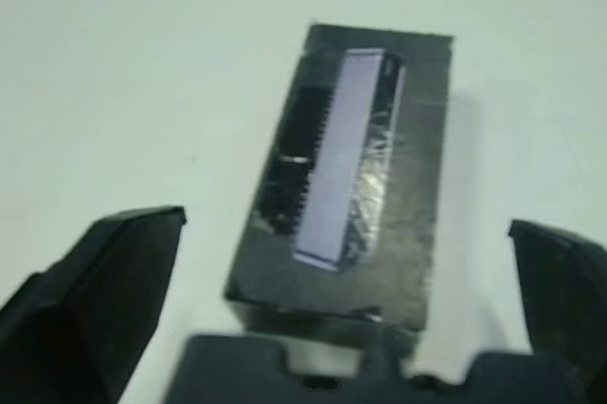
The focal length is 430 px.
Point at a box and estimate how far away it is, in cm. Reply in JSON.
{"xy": [336, 239], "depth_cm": 11.3}
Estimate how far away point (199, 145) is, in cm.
16.9
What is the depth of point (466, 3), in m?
0.201
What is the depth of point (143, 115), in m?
0.177
